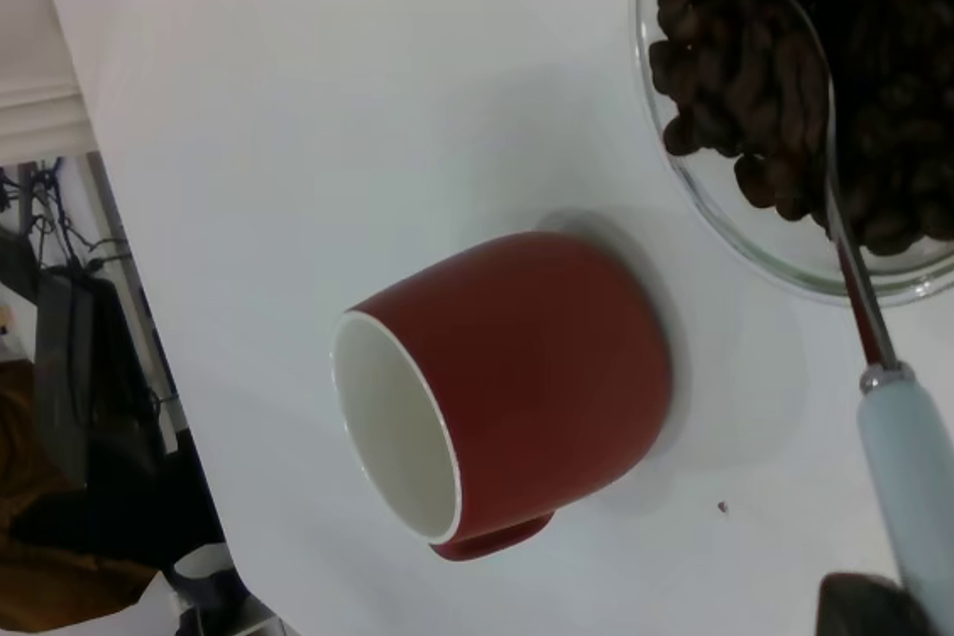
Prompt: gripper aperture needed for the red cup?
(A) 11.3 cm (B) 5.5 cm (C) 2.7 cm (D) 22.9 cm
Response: A

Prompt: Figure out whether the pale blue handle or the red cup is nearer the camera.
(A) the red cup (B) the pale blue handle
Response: B

